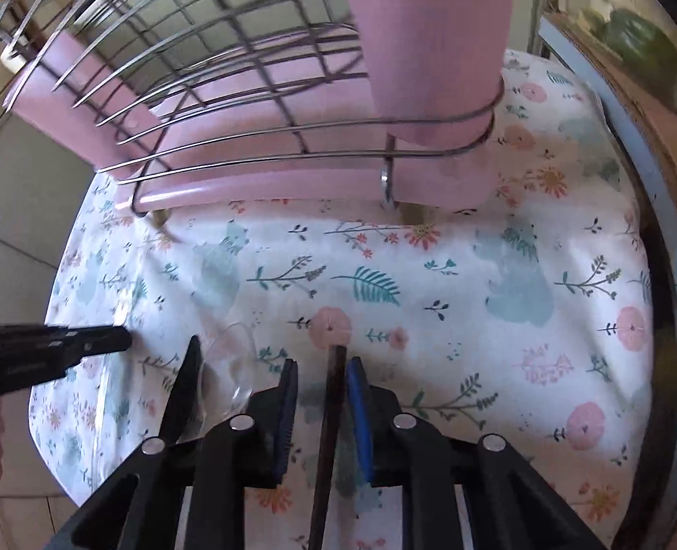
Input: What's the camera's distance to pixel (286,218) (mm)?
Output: 165mm
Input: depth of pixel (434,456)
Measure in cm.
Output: 6.2cm
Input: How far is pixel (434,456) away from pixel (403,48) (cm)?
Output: 11.9cm
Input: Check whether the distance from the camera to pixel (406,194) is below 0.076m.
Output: nope
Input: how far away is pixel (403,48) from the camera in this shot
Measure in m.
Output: 0.072m
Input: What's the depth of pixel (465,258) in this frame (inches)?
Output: 5.3in
